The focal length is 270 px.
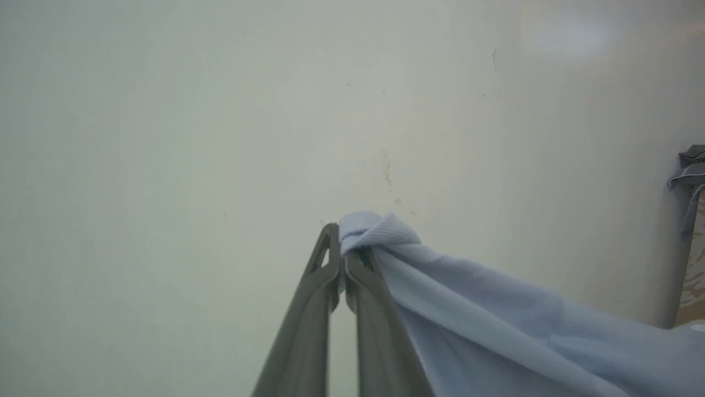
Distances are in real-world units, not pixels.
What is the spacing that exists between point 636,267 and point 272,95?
1177 mm

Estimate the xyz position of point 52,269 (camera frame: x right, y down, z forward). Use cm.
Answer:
(-56.0, 10.9, 47.4)

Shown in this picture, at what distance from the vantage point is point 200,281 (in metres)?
0.534

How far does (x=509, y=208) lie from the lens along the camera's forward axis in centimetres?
68.4

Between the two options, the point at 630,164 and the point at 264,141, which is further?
the point at 630,164

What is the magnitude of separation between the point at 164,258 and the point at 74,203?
0.623 feet

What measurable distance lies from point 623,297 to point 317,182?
1.016m

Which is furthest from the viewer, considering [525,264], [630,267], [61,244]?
[630,267]

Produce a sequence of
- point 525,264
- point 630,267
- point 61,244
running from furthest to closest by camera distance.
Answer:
point 630,267, point 525,264, point 61,244

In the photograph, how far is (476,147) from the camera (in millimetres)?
646

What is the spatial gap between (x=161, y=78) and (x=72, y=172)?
239 millimetres

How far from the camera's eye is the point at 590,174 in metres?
0.733

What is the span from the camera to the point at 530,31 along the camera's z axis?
0.642 meters

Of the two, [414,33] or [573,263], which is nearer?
[414,33]

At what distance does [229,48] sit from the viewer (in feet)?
1.702

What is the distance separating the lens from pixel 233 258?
0.546 metres

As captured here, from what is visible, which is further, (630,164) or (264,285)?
(630,164)

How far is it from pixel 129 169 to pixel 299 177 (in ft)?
1.046

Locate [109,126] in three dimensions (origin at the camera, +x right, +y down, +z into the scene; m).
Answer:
(-0.452, -0.159, 0.486)

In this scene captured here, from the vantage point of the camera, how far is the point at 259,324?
1.849 feet

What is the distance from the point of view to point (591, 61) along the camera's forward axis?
0.695 metres

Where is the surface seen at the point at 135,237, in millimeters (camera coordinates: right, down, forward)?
(-413, 50, 505)

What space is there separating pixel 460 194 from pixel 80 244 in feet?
2.602
